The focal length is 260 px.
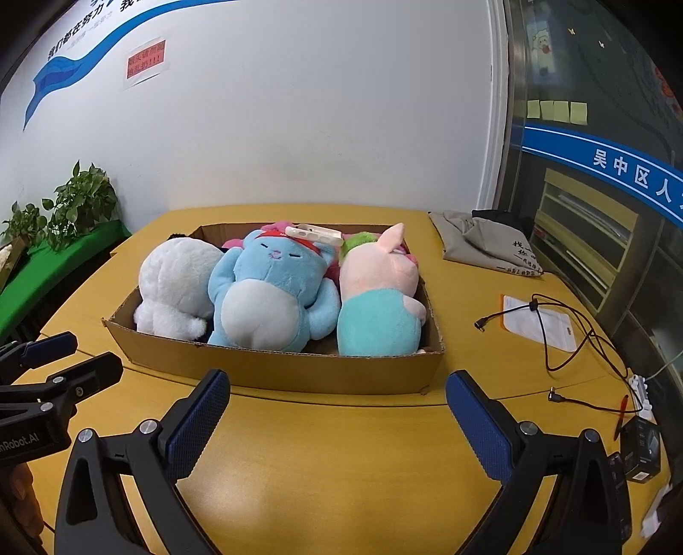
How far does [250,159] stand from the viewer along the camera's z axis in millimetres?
819

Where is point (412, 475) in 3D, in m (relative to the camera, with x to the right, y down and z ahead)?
(0.078, 0.185, 0.217)

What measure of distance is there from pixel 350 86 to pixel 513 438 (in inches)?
36.57

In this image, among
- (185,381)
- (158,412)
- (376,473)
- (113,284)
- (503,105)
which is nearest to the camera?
(376,473)

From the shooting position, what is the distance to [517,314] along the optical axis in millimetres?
425

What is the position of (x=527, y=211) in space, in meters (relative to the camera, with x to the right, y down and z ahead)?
(0.667, -0.291, 0.708)

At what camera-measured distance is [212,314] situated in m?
0.358

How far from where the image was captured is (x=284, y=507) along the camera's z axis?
0.188 meters

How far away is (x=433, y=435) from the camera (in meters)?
0.254

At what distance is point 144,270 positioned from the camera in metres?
0.323

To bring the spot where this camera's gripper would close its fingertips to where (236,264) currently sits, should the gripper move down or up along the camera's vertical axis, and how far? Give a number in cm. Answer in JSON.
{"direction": "up", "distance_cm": 7.5}

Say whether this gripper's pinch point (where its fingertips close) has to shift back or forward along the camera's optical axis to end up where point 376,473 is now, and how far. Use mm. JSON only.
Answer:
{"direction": "forward", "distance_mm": 92}

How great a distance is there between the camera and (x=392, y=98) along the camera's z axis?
67.0 centimetres

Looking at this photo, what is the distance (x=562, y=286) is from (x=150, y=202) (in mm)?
1542

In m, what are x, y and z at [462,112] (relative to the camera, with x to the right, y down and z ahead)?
(0.429, -0.620, 0.662)

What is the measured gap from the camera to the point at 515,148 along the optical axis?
0.667 metres

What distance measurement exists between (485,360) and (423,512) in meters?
0.240

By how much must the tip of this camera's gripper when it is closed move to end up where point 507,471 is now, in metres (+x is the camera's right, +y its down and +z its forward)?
(0.051, 0.017, -0.075)

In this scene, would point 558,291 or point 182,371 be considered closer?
point 182,371

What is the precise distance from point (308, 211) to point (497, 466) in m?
0.862

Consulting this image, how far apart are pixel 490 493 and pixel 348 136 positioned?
94.3 cm

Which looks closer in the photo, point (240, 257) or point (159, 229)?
point (240, 257)

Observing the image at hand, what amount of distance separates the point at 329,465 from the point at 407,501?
0.089m

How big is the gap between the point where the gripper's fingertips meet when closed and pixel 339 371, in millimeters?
152

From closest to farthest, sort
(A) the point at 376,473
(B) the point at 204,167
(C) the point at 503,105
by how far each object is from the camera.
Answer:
(A) the point at 376,473 < (C) the point at 503,105 < (B) the point at 204,167

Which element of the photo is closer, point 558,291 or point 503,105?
point 558,291

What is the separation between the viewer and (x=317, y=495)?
0.202 meters
